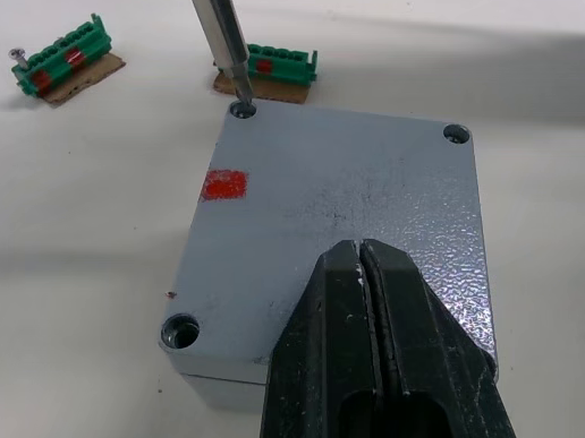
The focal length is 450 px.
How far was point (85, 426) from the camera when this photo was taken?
12.2 cm

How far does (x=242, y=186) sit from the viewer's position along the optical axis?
0.109m

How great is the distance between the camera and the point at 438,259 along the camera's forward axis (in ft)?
0.327

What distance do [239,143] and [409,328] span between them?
71mm

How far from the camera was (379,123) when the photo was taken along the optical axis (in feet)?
0.412

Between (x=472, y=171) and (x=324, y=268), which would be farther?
(x=472, y=171)

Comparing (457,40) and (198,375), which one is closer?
(198,375)

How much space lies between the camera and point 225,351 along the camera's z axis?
0.286ft

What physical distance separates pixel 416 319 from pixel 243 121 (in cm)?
7.6

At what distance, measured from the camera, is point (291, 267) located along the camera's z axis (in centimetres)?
9.8

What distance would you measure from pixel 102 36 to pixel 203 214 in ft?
0.491

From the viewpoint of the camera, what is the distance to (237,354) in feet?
0.283

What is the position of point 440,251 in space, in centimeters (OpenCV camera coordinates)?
(3.4, 0.8, 10.1)

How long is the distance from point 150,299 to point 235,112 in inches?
2.52

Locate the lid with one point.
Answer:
(342, 204)

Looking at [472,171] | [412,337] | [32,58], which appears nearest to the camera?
[412,337]

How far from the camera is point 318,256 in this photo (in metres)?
0.100

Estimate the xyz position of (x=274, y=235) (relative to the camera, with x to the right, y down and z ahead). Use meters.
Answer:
(-0.004, 0.004, 0.103)
